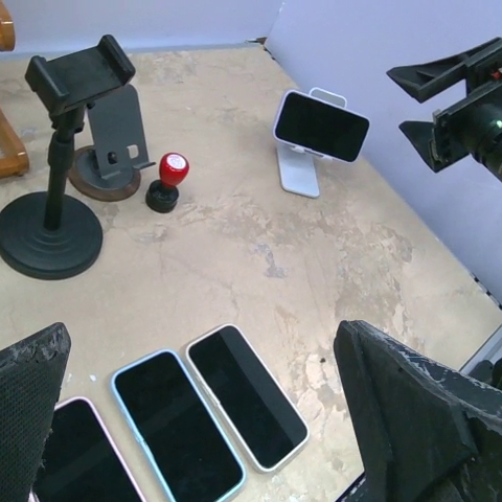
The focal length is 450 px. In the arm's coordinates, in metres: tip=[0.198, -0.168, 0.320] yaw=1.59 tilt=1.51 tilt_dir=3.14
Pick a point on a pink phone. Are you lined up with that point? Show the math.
Pink phone: at (85, 473)
Where the gripper would land if it went straight down: (90, 498)
Offset right in the image ≈ -0.010 m
Offset up in the image ≈ 0.017 m
Image right, in the arm's axes = (cos(yaw), sin(yaw)) = (cos(1.59), sin(1.59)) = (-0.019, 1.000)
Image up, in the arm's axes = (-sin(yaw), cos(yaw)) = (-1.000, -0.019)
Move = offset right × image right + offset up × image up = -0.010 × (-0.019, 1.000) + 0.017 × (-1.000, -0.019) = (-0.017, -0.010) m
New position = tip + move = (0.198, -0.168) + (-0.017, -0.010) = (0.181, -0.178) m
Distance to move = √((-0.017)² + (-0.010)²) = 0.01972 m
Lined up (within 0.02 m)? 0.01972 < 0.02, so yes
